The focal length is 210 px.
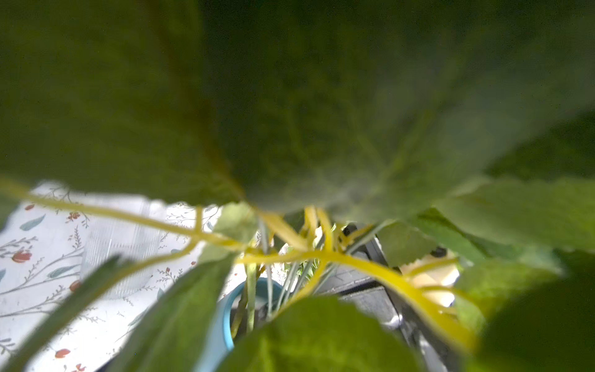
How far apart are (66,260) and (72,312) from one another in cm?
32.8

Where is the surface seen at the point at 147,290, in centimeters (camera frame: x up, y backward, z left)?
(-15.1, -32.3, 23.4)

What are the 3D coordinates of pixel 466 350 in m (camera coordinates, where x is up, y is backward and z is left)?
(-0.043, -0.058, -0.047)

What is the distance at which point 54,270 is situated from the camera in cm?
28.1

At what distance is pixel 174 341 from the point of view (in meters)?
0.065

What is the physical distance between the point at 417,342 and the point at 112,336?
36.6 cm

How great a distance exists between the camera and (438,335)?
0.068 m

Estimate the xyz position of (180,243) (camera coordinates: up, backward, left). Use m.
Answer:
(-0.102, -0.397, 0.223)

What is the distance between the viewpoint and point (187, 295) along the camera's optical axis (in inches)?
2.84

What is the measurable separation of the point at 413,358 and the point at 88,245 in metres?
0.432

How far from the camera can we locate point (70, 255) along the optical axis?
30.0cm

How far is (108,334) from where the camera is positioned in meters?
0.270

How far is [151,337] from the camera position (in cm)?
6.5

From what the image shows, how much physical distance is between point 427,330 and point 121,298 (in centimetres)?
38.9

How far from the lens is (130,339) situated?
6.8cm

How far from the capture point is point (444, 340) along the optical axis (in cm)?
6.9
